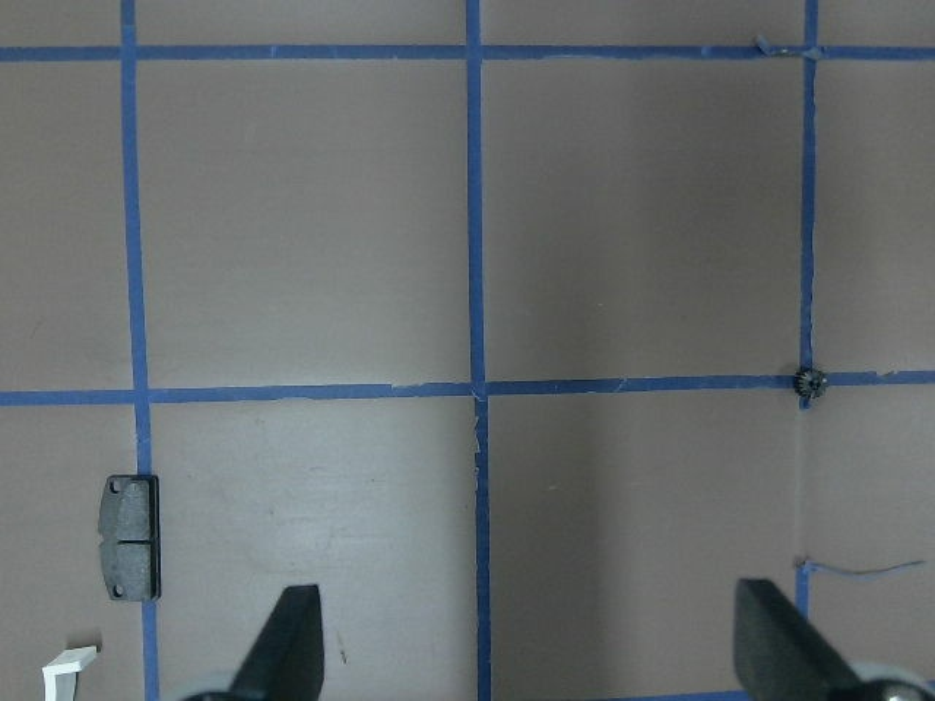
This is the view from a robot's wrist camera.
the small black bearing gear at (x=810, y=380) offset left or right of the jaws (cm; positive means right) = 23
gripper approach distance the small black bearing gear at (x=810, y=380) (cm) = 34
